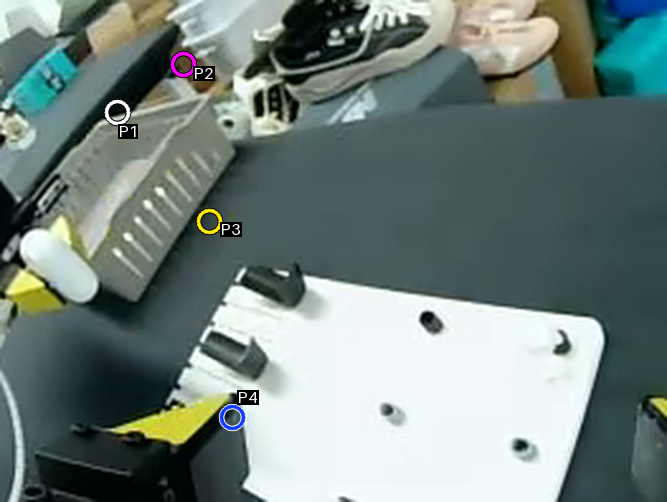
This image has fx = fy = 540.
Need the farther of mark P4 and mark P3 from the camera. Mark P3 is the farther one.
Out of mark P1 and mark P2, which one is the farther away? Mark P2, I'd say.
